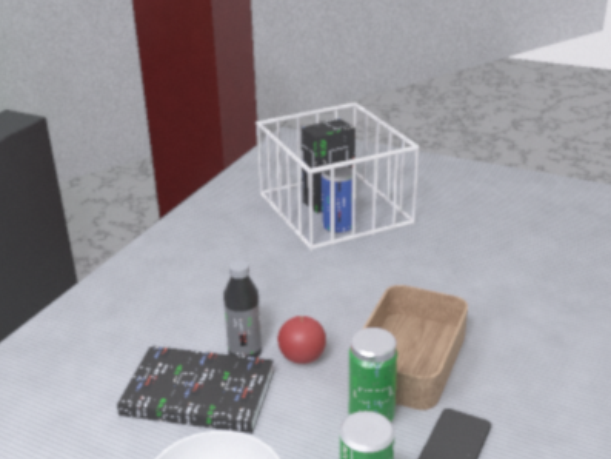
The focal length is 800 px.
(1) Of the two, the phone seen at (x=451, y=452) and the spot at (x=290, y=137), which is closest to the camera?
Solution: phone seen at (x=451, y=452)
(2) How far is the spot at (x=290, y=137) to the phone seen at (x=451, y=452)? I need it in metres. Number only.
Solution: 1.10
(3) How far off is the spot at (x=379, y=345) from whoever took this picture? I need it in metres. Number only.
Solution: 1.07
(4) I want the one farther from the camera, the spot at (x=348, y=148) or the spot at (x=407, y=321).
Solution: spot at (x=348, y=148)
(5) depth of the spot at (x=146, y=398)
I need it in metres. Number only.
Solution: 1.16
